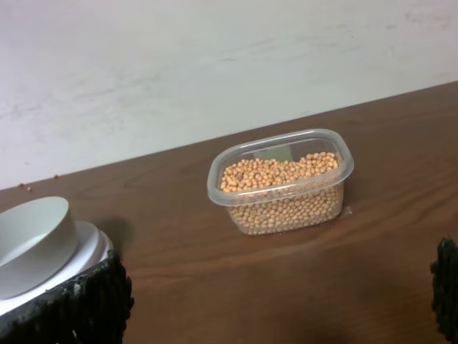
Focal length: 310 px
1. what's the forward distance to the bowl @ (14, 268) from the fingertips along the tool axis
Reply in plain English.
Along the gripper's pointing direction, the bowl @ (14, 268) lies ahead of the fingertips by 14.2 centimetres.
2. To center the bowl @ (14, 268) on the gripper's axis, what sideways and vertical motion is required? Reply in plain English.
In the gripper's own frame, pointing the fingers straight at the bowl @ (14, 268) calls for a shift of 23.5 centimetres to the left and 12.5 centimetres down.
